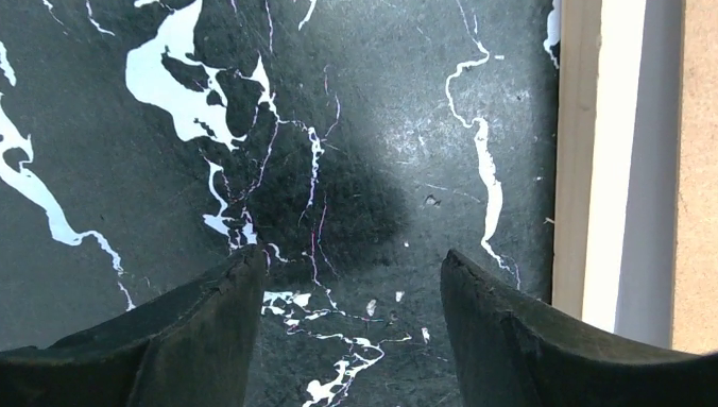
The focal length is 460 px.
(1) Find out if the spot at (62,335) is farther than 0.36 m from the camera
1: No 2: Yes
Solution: 1
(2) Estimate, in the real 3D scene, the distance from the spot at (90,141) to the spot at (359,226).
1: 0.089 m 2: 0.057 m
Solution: 1
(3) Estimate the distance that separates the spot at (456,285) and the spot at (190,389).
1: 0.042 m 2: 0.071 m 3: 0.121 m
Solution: 2
